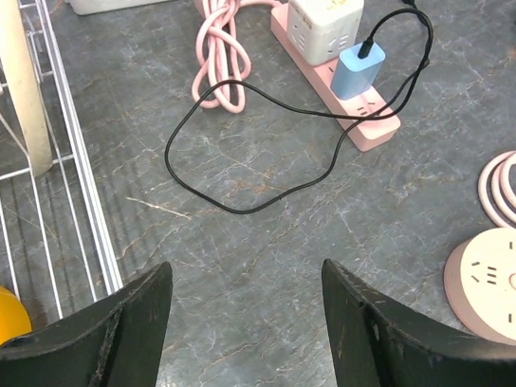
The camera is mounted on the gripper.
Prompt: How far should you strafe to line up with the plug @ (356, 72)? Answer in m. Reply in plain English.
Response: I need to move sideways to line up with the plug @ (356, 72), and the move is 0.100 m to the right.

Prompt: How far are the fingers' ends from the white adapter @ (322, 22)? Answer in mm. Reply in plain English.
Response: The white adapter @ (322, 22) is located 290 mm from the end effector's fingertips.

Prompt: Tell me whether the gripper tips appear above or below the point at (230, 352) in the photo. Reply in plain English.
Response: The gripper tips appear above the point at (230, 352) in the photo.

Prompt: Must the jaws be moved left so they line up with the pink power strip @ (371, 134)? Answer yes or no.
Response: No.

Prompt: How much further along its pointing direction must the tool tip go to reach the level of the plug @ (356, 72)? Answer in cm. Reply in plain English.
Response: The approach-axis offset between the TCP and the plug @ (356, 72) is 24.8 cm.

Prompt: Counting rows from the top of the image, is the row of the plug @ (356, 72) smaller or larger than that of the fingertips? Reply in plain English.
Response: The row number is smaller for the plug @ (356, 72).

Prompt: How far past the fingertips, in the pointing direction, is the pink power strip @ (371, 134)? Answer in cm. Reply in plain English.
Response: Along where the gripper points, the separation between its tips and the pink power strip @ (371, 134) is 22.3 cm.

